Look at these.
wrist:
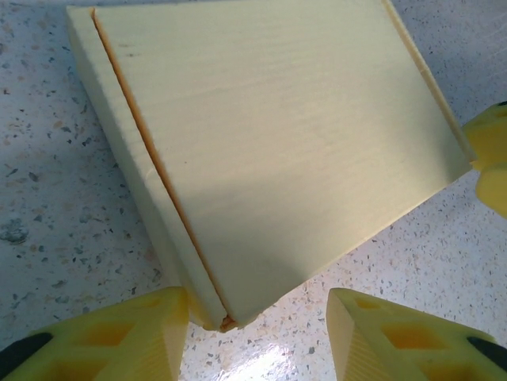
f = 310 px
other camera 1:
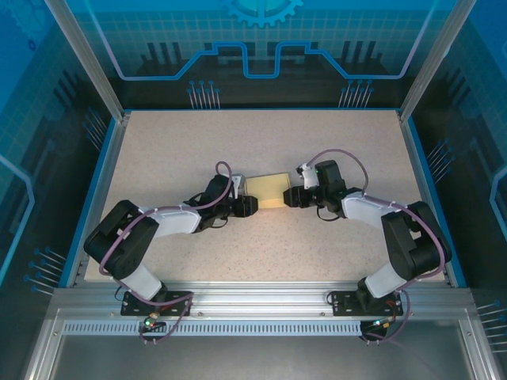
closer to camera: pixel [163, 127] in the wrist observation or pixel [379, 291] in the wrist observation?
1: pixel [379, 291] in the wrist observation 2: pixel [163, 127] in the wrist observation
2
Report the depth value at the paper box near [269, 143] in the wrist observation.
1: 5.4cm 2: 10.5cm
2
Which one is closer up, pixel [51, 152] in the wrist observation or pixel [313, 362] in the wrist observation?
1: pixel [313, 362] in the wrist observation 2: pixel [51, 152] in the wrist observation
2
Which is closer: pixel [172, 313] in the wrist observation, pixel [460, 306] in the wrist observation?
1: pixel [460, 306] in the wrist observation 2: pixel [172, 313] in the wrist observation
2
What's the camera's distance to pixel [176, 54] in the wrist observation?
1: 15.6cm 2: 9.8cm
2
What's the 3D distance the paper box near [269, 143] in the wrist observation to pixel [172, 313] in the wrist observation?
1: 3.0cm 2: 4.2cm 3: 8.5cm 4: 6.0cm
4
